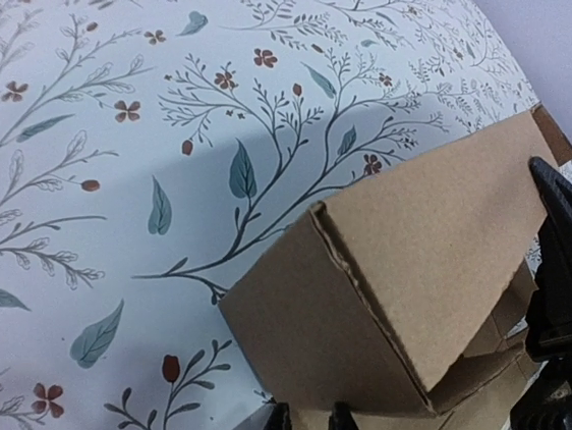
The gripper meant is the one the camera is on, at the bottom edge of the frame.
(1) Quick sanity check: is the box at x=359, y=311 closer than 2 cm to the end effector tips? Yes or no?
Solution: No
